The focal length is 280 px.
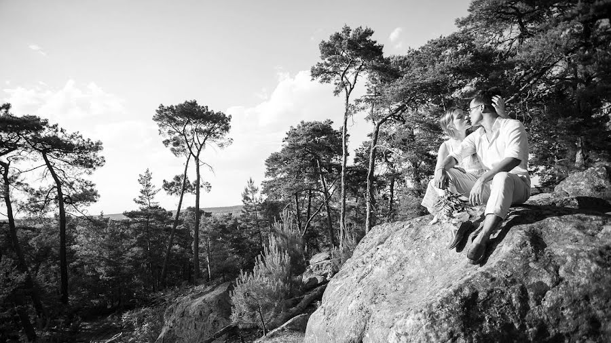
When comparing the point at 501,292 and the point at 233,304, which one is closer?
the point at 501,292

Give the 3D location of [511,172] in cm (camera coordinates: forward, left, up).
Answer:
(228, -165, -1)

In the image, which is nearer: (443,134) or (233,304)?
(233,304)

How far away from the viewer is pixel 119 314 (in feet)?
66.5

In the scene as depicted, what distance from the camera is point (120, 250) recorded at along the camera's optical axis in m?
22.9

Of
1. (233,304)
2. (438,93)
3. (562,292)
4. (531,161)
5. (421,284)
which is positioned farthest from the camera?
(531,161)

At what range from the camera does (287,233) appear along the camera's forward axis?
11.8 metres

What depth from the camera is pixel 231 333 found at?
8422mm

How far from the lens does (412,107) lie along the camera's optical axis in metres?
13.0

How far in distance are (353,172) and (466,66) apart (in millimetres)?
11383

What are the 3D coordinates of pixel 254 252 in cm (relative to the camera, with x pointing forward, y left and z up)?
(3047, 549, -870)

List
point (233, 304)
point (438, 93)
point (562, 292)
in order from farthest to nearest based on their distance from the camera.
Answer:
point (438, 93) > point (233, 304) > point (562, 292)

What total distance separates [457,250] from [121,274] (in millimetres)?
27664

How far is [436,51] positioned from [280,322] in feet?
38.1

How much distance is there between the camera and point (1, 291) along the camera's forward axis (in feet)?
36.3

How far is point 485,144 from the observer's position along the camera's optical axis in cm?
249

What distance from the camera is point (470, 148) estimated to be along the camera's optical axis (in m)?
2.60

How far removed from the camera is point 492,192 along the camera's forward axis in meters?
2.09

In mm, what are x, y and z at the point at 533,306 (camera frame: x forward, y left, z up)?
(1701, -1367, -807)

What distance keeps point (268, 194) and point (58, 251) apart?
17.5m

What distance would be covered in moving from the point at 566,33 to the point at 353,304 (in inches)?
436

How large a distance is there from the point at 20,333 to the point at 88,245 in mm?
9998

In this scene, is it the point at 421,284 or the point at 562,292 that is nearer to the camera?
the point at 562,292
